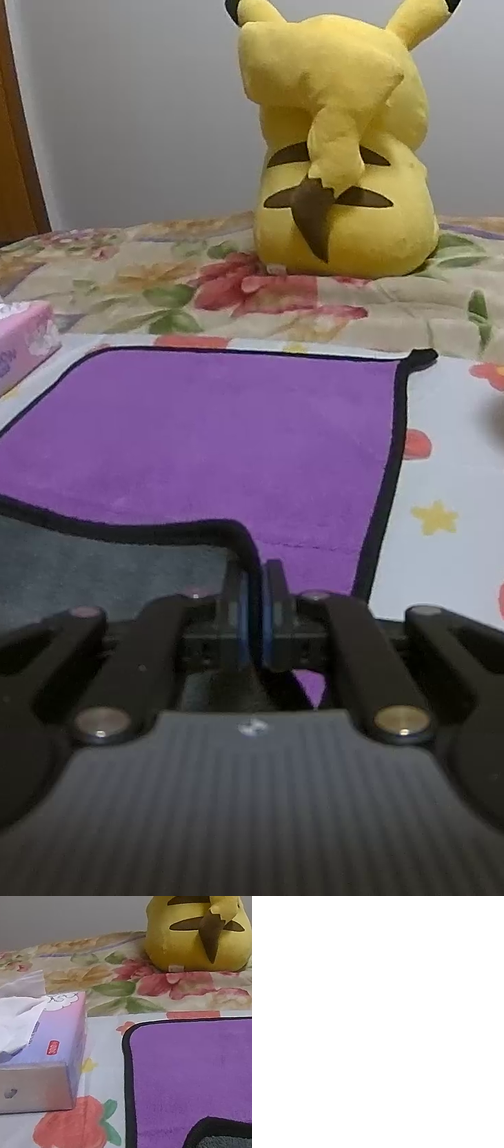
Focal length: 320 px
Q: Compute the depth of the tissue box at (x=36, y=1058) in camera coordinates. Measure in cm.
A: Around 27.3 cm.
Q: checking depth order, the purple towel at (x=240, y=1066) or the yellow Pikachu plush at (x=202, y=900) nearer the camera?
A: The purple towel.
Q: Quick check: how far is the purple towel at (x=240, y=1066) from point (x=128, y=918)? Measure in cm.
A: Approximately 140.1 cm.
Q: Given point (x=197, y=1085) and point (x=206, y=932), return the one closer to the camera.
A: Point (x=197, y=1085) is in front.
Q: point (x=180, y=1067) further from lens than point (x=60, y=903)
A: No
